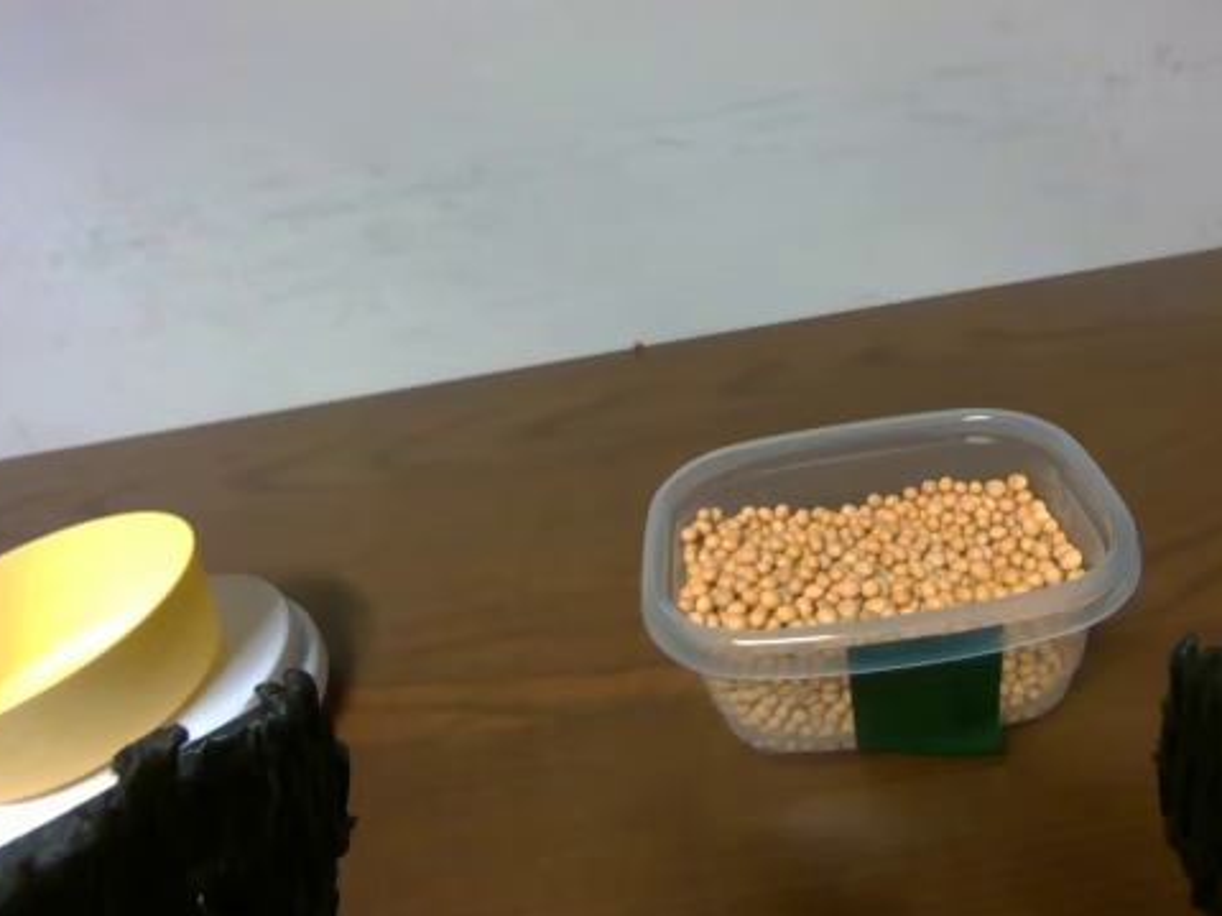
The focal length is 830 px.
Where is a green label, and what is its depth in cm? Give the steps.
Pixel: (927, 705)
Edge pixels: (853, 691), (998, 691)
Apparent size = 998 − 853 = 145 px
True size ≈ 4.6 cm
Distance = focal length × true size / apparent size = 830 × 4.6 / 145 = 26.3 cm
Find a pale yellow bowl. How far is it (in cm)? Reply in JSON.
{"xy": [70, 634], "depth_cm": 33.9}
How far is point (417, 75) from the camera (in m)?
0.522
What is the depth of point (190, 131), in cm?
53.2
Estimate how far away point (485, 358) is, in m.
0.622
